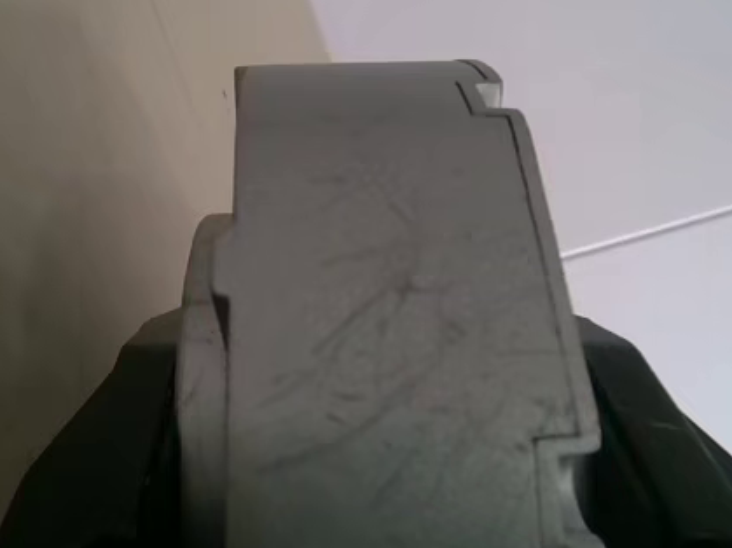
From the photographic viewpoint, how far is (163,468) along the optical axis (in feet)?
0.200

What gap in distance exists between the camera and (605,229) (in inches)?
22.51

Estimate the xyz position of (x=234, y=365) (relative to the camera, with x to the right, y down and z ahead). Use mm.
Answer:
(-12, 8, 63)

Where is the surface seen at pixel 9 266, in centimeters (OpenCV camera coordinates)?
(-5.8, -0.1, 10.7)

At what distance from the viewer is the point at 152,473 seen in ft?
0.196

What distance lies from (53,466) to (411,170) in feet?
0.150

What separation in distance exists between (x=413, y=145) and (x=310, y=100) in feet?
0.045

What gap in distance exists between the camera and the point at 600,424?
6.8 centimetres

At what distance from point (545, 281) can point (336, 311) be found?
2.1cm

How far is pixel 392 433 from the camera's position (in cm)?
6.2

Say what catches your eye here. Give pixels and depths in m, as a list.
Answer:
- lid (393, 355): 0.065 m

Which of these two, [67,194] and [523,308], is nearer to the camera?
[523,308]

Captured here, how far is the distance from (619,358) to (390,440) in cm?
2.8

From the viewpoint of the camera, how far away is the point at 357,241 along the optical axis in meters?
0.069

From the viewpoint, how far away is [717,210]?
56.5 centimetres

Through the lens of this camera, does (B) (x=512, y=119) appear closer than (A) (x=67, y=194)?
Yes

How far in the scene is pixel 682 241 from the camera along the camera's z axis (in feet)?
1.883
